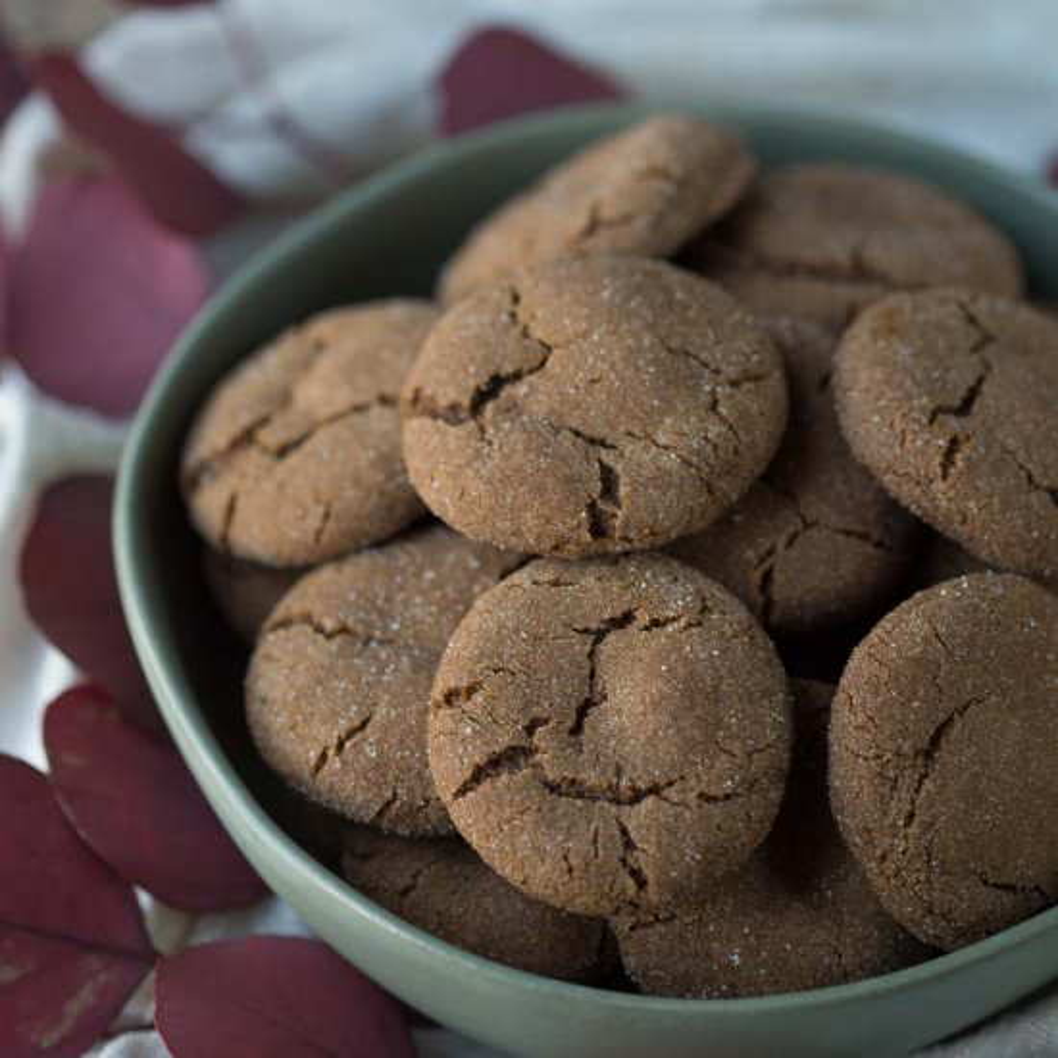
Edge to edge, how wide is the brown cookie at (591, 408)?
[1] 3 cm [2] 2 cm [3] 6 cm [4] 4 cm
[3]
What's the range from the camera to the brown cookie at (591, 408)?
[1] 80 cm [2] 54 cm [3] 36 cm [4] 24 cm
[3]
From the camera, how far is the red eucalyptus leaf at (83, 589)?
[1] 42 cm [2] 85 cm
[1]
How far are the brown cookie at (591, 408) and the red eucalyptus leaf at (83, 589) from each other?
[1] 2 cm [2] 4 cm [3] 12 cm [4] 7 cm
[3]
